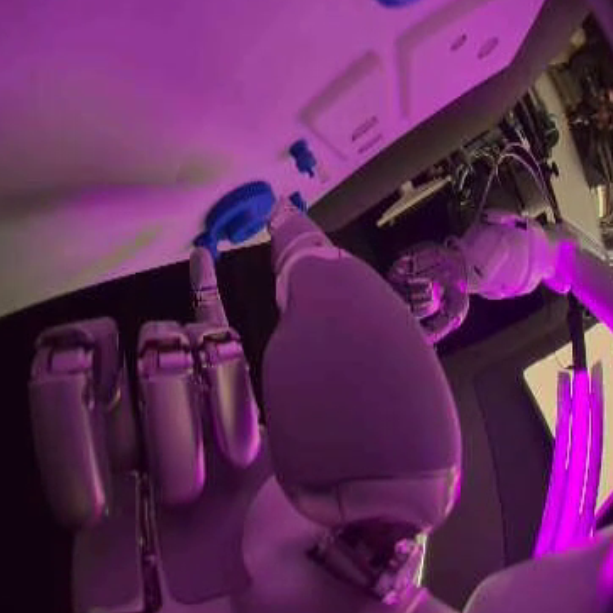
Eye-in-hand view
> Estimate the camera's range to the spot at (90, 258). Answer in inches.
Roughly 3.8 inches from the viewpoint.
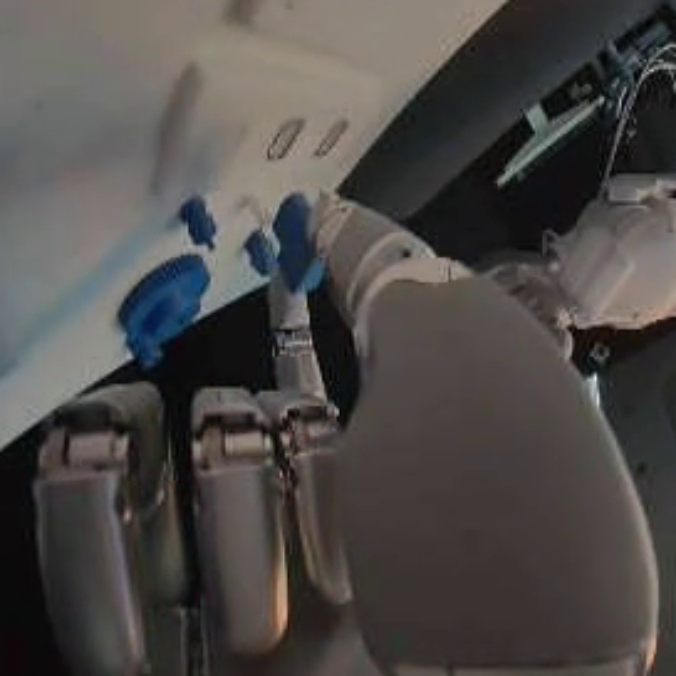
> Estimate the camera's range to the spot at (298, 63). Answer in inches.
Roughly 4.3 inches from the viewpoint.
